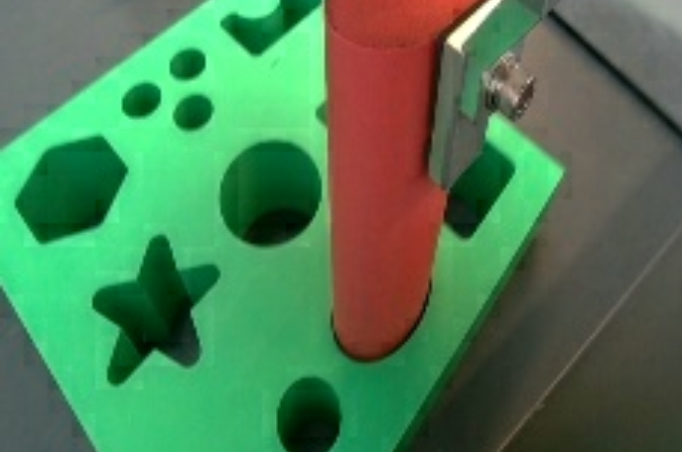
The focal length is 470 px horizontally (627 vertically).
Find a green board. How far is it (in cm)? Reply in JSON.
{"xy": [90, 310], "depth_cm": 20.8}
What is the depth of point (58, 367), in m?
0.20
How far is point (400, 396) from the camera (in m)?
0.20
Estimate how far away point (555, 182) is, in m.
0.25
